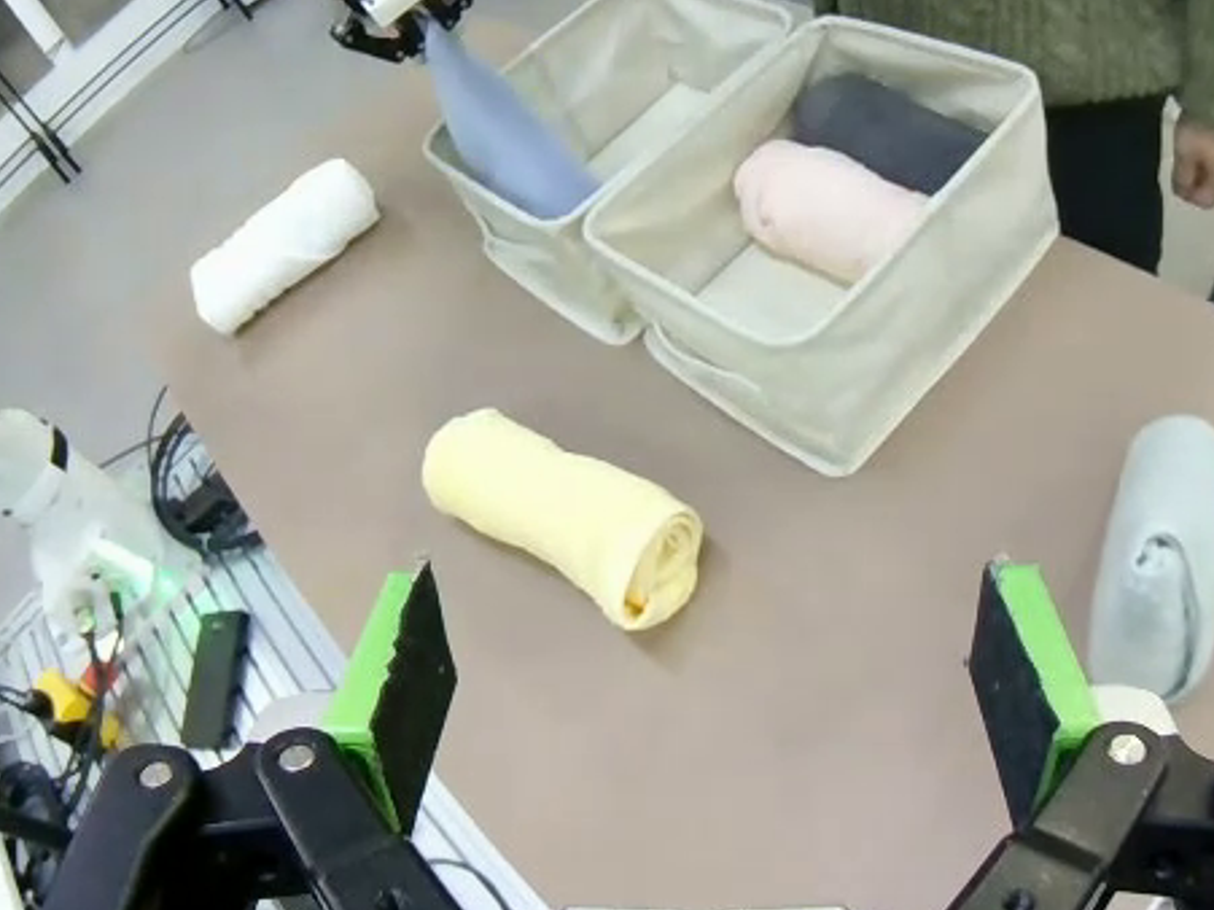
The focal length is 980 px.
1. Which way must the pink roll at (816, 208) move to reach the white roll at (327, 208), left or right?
Left.
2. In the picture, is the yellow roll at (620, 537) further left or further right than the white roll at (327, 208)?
Right.
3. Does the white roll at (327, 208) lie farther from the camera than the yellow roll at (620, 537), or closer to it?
Farther.
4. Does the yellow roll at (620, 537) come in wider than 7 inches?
No.
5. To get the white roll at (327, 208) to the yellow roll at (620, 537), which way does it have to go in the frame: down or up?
Down.
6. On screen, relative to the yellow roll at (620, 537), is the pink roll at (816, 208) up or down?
Up.
